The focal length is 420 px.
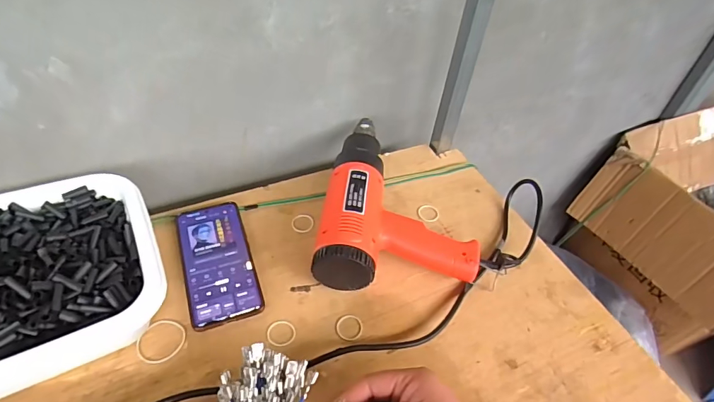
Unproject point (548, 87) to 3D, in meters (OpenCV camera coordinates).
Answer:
(0.382, -0.226, 0.844)

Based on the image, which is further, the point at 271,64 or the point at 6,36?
the point at 271,64

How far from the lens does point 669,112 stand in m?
1.21

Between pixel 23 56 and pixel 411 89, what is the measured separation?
19.89 inches

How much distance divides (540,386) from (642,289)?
3.236 ft

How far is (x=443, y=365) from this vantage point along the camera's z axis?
441 mm

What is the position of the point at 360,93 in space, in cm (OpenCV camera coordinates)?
(0.6, -16.5, 64.6)

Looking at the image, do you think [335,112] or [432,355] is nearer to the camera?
[432,355]

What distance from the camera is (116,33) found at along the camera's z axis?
455mm

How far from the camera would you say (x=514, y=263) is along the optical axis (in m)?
0.50

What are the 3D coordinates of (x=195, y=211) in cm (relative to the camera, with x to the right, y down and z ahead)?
(-20.8, 1.3, 54.5)

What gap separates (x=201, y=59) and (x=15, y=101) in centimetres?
20.1

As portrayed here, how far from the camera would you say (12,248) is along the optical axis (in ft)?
1.37

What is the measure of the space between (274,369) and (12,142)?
0.42 metres

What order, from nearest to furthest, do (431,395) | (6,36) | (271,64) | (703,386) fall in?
(431,395)
(6,36)
(271,64)
(703,386)

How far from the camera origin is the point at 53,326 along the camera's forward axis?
14.59 inches

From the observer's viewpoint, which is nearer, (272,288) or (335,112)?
(272,288)

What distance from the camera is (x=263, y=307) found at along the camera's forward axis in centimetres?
47.0

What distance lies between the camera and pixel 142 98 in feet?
1.69

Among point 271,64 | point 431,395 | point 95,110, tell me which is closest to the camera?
point 431,395

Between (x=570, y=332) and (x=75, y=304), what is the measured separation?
1.673 ft

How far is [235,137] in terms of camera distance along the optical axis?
1.999 feet

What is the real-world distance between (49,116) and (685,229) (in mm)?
1287
